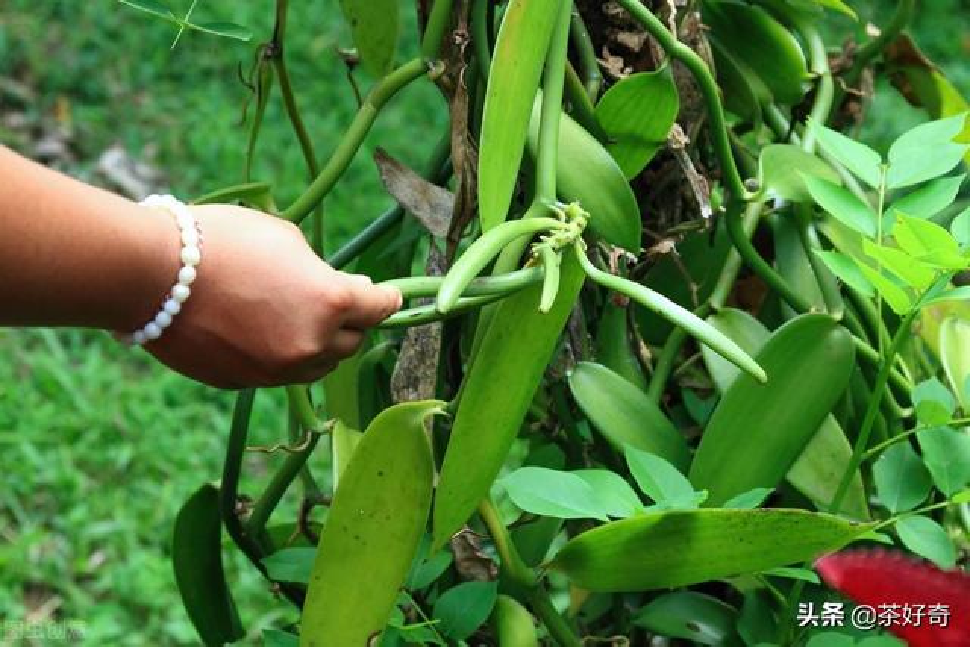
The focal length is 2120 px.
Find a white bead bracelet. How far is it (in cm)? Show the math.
Location: (184, 270)
Edge pixels: (156, 338), (184, 203)
Size in pixels = √((184 - 156)² + (338 - 203)²) = 138 px
True size ≈ 5.6 cm
Distance = focal length × true size / size in pixels = 2120 × 5.6 / 138 = 86.0 cm
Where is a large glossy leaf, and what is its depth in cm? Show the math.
Location: (696, 547)
Edge pixels: (550, 565), (869, 526)
Size in pixels = √((869 - 550)² + (565 - 526)²) = 321 px
True size ≈ 14.4 cm
Distance = focal length × true size / size in pixels = 2120 × 14.4 / 321 = 95.1 cm
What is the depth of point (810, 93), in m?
1.185
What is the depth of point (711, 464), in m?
1.025
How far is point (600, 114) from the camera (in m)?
1.038
